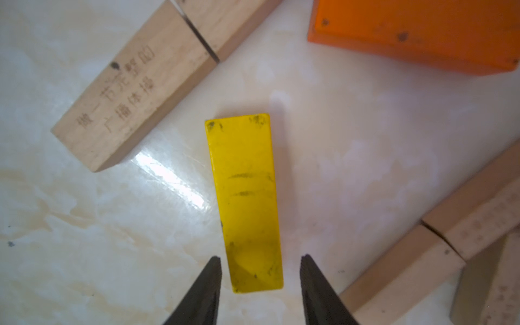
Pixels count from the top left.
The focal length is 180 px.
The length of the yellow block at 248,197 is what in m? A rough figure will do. Approximately 0.08 m.
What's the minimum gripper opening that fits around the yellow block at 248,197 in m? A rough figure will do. Approximately 0.03 m.
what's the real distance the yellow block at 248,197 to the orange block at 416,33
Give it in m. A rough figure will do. Approximately 0.10 m.
